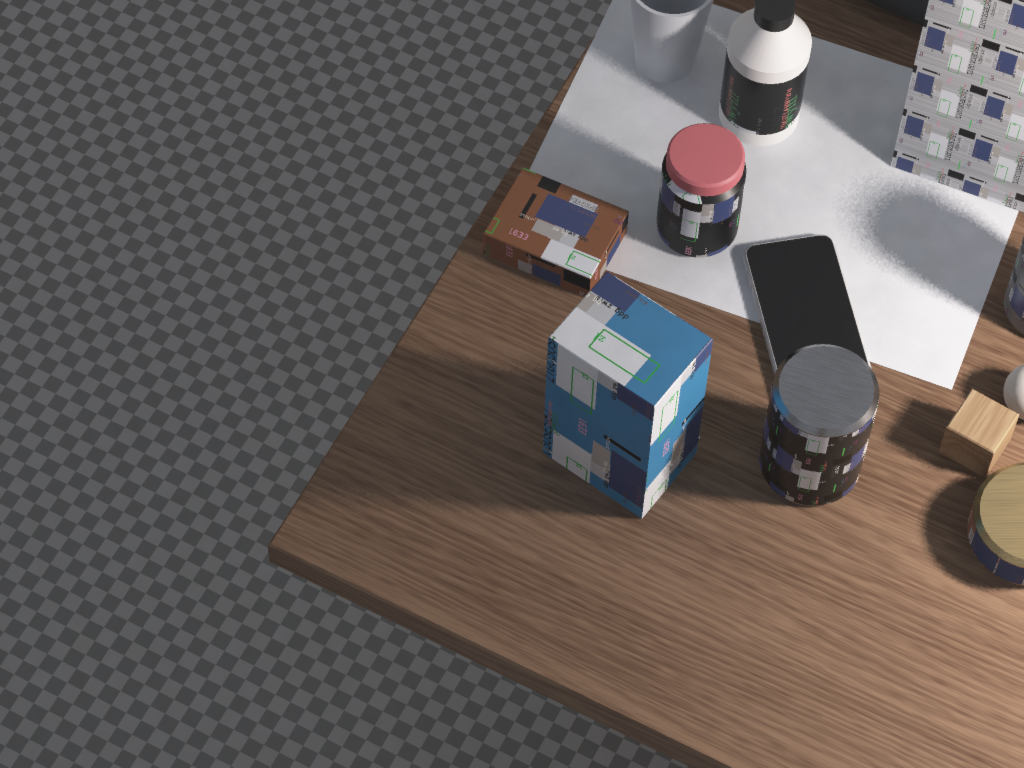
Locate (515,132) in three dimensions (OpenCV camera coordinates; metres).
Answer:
(0.004, -0.272, 2.939)

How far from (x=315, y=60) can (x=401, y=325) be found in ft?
1.167

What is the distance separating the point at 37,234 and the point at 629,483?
114.2 cm

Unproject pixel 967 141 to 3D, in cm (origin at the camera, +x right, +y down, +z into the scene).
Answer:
(34.1, -18.2, 203.3)

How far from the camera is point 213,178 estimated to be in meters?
2.904

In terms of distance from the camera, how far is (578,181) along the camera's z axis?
2087 mm

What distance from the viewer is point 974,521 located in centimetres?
190.9

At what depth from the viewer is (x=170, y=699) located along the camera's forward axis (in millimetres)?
2600

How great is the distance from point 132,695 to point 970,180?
39.34 inches

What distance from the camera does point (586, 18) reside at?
9.902 ft

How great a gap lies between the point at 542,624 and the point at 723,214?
0.339 metres

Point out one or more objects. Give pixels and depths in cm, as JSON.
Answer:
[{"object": "bottle", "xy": [765, 73], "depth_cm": 202.5}]

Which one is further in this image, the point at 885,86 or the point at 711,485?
the point at 885,86

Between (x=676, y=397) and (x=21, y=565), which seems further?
(x=21, y=565)

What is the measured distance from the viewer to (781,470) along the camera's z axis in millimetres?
1918

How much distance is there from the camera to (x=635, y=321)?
1.834m

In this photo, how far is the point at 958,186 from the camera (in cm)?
208.3

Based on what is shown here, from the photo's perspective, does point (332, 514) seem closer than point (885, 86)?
Yes
